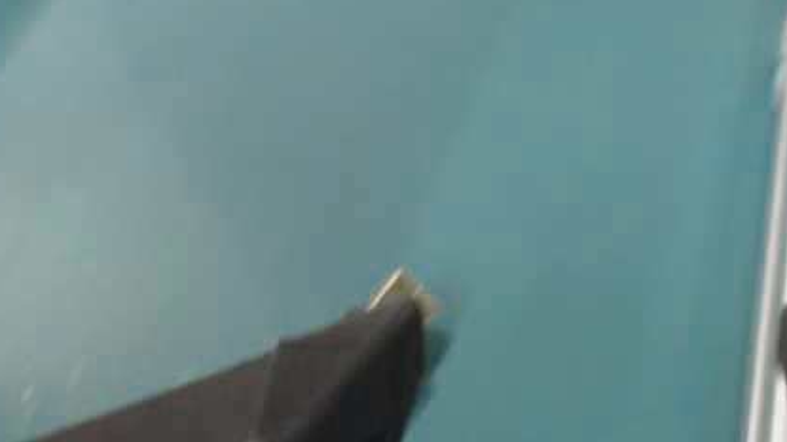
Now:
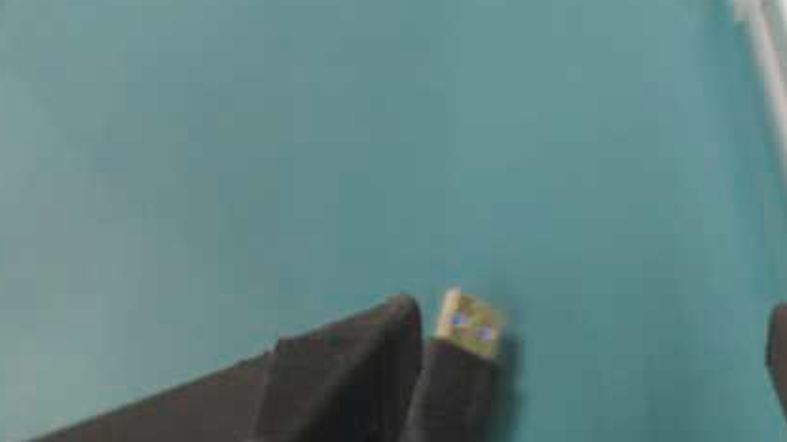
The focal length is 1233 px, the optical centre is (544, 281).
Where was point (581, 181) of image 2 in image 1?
[566, 210]
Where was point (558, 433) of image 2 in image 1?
[453, 431]
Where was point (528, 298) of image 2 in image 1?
[474, 301]
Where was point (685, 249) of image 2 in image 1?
[639, 300]
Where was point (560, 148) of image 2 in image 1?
[558, 175]
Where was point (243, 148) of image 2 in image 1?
[271, 95]
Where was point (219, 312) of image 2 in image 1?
[191, 231]
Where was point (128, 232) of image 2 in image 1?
[140, 139]
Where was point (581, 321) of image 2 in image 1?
[515, 336]
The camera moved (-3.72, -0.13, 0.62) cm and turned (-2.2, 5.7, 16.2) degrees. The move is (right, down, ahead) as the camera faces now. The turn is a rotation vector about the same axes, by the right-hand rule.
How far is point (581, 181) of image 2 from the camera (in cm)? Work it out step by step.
Same point in image 1: (566, 210)
Lens distortion: small
Without the rotation = (566, 210) rotated by (2.2, -5.7, -16.2) degrees = (417, 177)
Parallax in x = 417 − 581 = -164 px
Pixels from centre = 417 − 544 = -127 px
Depth = (focal length × move right − pixels from centre × move ahead) / parallax = (1233 × (-3.72) − (-127) × 0.62) / (-164) = (-4586.76 − (-78.74)) / (-164) = -4508.02 / (-164) = 27.5 cm
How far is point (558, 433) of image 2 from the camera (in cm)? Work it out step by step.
Same point in image 1: (453, 431)
Lens distortion: small
Without the rotation = (453, 431) rotated by (2.2, -5.7, -16.2) degrees = (370, 422)
Parallax in x = 370 − 558 = -188 px
Pixels from centre = 370 − 544 = -174 px
Depth = (focal length × move right − pixels from centre × move ahead) / parallax = (1233 × (-3.72) − (-174) × 0.62) / (-188) = (-4586.76 − (-107.88)) / (-188) = -4478.88 / (-188) = 23.8 cm
